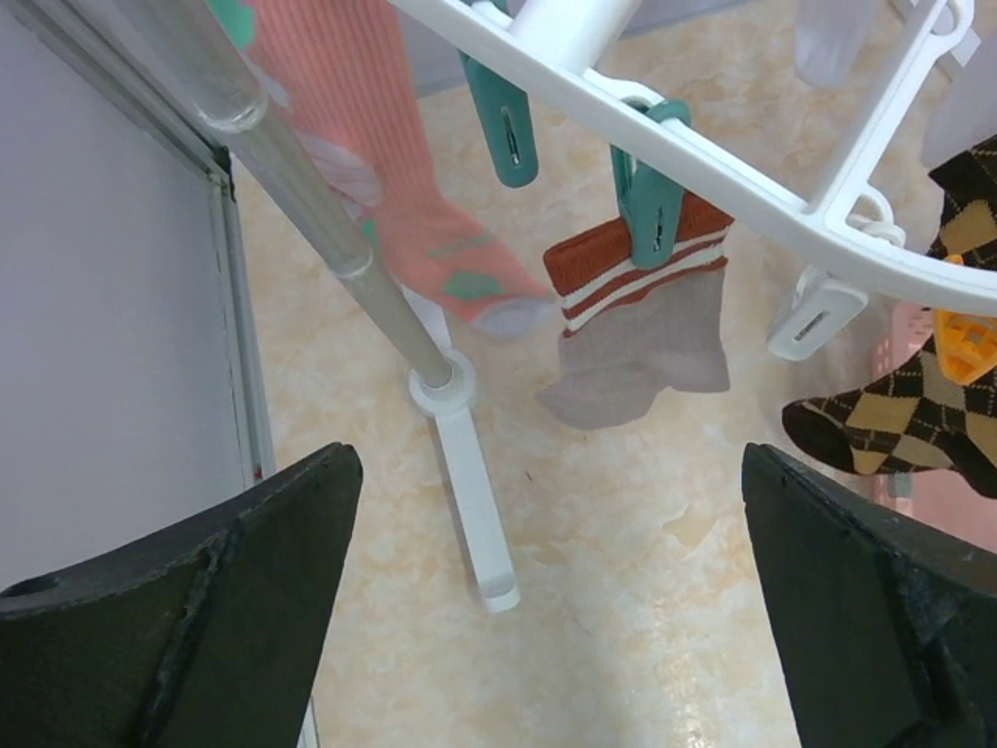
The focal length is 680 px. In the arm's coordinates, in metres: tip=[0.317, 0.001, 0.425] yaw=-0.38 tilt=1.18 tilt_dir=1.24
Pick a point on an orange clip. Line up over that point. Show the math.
Orange clip: pixel (979, 342)
Where the gripper would land: (605, 551)
Offset right in the picture ≈ 0.132 m
Offset up in the picture ≈ 0.049 m
Picture right, in the arm's axes = (cos(yaw), sin(yaw)) = (cos(-0.38), sin(-0.38)) = (0.929, -0.371)
Picture up, in the arm's axes = (-sin(yaw), cos(yaw)) = (0.371, 0.929)
Move = offset right × picture right + offset up × picture up = 0.132 × (0.929, -0.371) + 0.049 × (0.371, 0.929) = (0.141, -0.003) m
Goal = tip + move = (0.317, 0.001) + (0.141, -0.003) = (0.458, -0.002) m
Length of the move = √(0.141² + (-0.003)²) = 0.141 m
Lined up already (within 0.02 m)? 0.141 ≥ 0.02, so no
